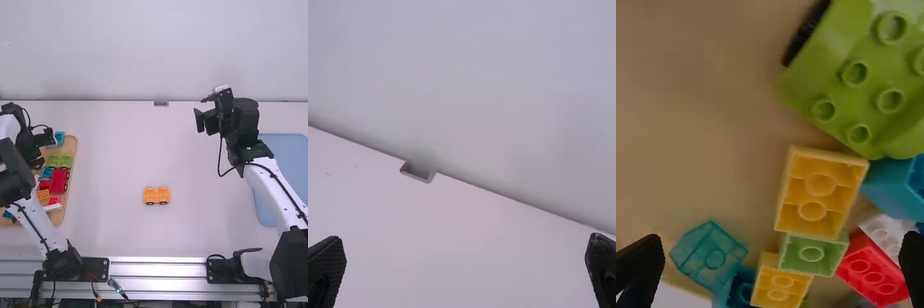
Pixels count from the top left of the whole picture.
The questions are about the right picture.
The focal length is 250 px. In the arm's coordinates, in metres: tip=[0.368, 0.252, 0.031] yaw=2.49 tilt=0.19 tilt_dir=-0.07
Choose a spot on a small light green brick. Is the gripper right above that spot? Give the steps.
Small light green brick: pixel (812, 253)
Where the gripper would land: (791, 198)
Gap right in the picture: about 0.013 m
Gap up in the picture: about -0.042 m
Picture right, in the arm's axes = (cos(yaw), sin(yaw)) = (cos(2.49), sin(2.49)) = (-0.795, 0.606)
Picture up, in the arm's axes = (-sin(yaw), cos(yaw)) = (-0.606, -0.795)
Move = gap right * picture right + gap up * picture up = 0.013 * (-0.795, 0.606) + (-0.042) * (-0.606, -0.795) = (0.015, 0.041) m
New position = tip + move = (0.368, 0.252) + (0.015, 0.041) = (0.383, 0.293) m
Distance to move = sqrt(0.015^2 + 0.041^2) = 0.044 m
Lined up (within 0.02 m)? 0.044 >= 0.02, so no
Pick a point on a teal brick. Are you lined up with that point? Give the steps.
Teal brick: pixel (709, 253)
Where the gripper would land: (791, 198)
Gap right in the picture: about -0.053 m
Gap up in the picture: about -0.059 m
Picture right, in the arm's axes = (cos(yaw), sin(yaw)) = (cos(2.49), sin(2.49)) = (-0.795, 0.606)
Picture up, in the arm's axes = (-sin(yaw), cos(yaw)) = (-0.606, -0.795)
Move = gap right * picture right + gap up * picture up = -0.053 * (-0.795, 0.606) + (-0.059) * (-0.606, -0.795) = (0.078, 0.015) m
New position = tip + move = (0.368, 0.252) + (0.078, 0.015) = (0.446, 0.267) m
Distance to move = sqrt(0.078^2 + 0.015^2) = 0.079 m
Lined up (within 0.02 m)? 0.079 >= 0.02, so no
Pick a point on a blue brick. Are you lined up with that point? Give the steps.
Blue brick: pixel (917, 183)
Where the gripper would land: (791, 198)
Gap right in the picture: about 0.051 m
Gap up in the picture: about 0.015 m
Picture right, in the arm's axes = (cos(yaw), sin(yaw)) = (cos(2.49), sin(2.49)) = (-0.795, 0.606)
Picture up, in the arm's axes = (-sin(yaw), cos(yaw)) = (-0.606, -0.795)
Move = gap right * picture right + gap up * picture up = 0.051 * (-0.795, 0.606) + 0.015 * (-0.606, -0.795) = (-0.050, 0.019) m
New position = tip + move = (0.368, 0.252) + (-0.050, 0.019) = (0.318, 0.271) m
Distance to move = sqrt((-0.050)^2 + 0.019^2) = 0.053 m
Lined up (within 0.02 m)? 0.053 >= 0.02, so no
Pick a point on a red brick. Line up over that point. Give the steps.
Red brick: pixel (872, 269)
Where the gripper would land: (791, 198)
Gap right in the picture: about 0.051 m
Gap up in the picture: about -0.067 m
Picture right, in the arm's axes = (cos(yaw), sin(yaw)) = (cos(2.49), sin(2.49)) = (-0.795, 0.606)
Picture up, in the arm's axes = (-sin(yaw), cos(yaw)) = (-0.606, -0.795)
Move = gap right * picture right + gap up * picture up = 0.051 * (-0.795, 0.606) + (-0.067) * (-0.606, -0.795) = (0.000, 0.084) m
New position = tip + move = (0.368, 0.252) + (0.000, 0.084) = (0.368, 0.336) m
Distance to move = sqrt(0.000^2 + 0.084^2) = 0.084 m
Lined up already (within 0.02 m)? 0.084 >= 0.02, so no
